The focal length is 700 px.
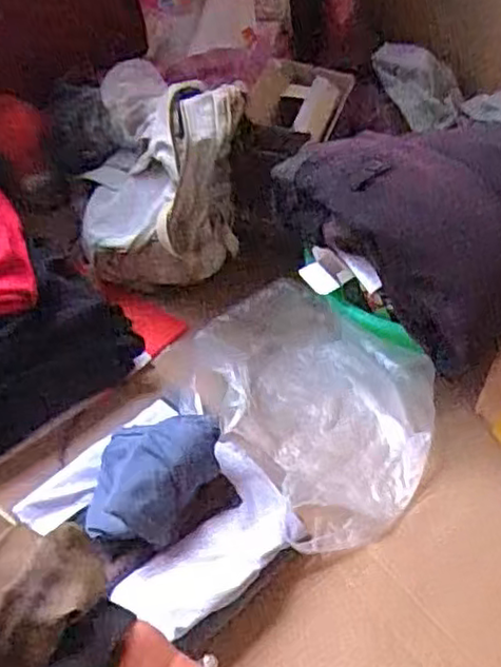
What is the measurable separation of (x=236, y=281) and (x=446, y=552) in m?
0.546

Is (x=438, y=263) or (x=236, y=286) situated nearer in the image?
(x=438, y=263)

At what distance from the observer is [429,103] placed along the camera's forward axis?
1.469 metres

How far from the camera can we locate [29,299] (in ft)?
3.271

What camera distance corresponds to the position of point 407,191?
92.3 centimetres

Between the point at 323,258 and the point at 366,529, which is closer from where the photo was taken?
the point at 366,529

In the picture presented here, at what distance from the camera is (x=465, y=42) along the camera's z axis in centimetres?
150.2

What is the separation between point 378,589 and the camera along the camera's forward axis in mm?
853

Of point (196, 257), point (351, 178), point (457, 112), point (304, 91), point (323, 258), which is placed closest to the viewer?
point (351, 178)

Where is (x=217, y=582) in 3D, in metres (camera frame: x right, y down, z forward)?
(-0.038, 0.289, 0.797)

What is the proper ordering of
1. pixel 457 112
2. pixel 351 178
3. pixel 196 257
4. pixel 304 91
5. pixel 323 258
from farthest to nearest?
pixel 457 112 > pixel 304 91 > pixel 196 257 > pixel 323 258 > pixel 351 178

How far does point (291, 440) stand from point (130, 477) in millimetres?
277

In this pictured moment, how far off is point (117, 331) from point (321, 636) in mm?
539

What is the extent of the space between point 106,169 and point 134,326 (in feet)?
1.050

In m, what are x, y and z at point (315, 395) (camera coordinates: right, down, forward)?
(0.101, 0.096, 1.069)

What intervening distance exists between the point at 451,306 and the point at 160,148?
0.483 metres

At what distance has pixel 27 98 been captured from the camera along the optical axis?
1402 millimetres

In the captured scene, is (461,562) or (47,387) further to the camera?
(47,387)

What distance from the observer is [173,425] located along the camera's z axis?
0.877m

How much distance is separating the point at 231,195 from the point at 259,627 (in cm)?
64.3

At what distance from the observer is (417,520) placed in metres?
0.906

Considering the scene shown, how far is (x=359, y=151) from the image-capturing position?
0.957m

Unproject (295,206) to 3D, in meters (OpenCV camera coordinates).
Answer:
(0.068, -0.182, 1.041)
